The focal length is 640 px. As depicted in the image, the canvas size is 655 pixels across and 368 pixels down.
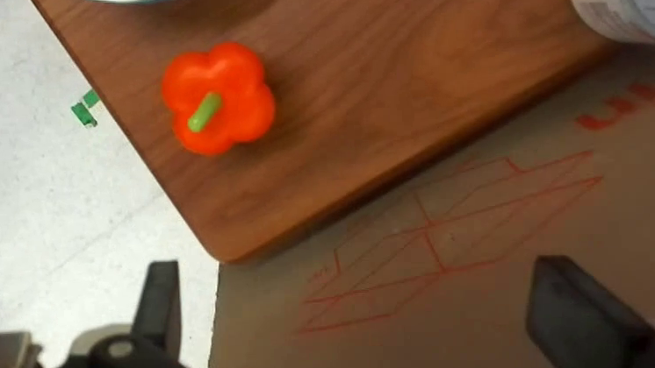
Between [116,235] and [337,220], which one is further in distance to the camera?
[116,235]

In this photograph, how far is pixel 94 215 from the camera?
1077 millimetres

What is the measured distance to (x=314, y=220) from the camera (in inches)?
13.24

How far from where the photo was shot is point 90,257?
1092 mm

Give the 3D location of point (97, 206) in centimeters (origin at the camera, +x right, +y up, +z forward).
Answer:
(-39.8, -3.8, 107.4)

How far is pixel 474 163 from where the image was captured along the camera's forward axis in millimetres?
308

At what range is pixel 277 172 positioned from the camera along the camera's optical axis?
0.330 m

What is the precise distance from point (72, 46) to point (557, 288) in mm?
263

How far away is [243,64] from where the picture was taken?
0.872 feet

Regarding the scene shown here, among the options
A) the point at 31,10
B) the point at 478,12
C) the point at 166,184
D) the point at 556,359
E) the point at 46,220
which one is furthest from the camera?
the point at 46,220

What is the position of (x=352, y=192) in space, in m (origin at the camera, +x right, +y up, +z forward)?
(0.012, -0.004, 0.330)

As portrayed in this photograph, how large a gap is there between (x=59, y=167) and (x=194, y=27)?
84.2 centimetres

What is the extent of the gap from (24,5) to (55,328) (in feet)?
1.861

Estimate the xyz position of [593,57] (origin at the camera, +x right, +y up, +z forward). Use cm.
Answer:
(11.9, 5.7, 31.5)

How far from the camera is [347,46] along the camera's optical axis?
316 millimetres

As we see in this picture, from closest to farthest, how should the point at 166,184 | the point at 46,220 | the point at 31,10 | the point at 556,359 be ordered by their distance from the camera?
the point at 556,359 < the point at 166,184 < the point at 31,10 < the point at 46,220

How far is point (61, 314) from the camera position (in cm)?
111.4

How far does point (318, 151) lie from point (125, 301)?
89.0 cm

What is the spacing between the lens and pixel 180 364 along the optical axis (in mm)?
105

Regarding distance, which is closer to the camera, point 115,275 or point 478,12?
point 478,12

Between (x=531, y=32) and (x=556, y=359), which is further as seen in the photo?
(x=531, y=32)

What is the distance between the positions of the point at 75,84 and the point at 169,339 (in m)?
1.002

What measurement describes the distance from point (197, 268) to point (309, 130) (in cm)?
81.5
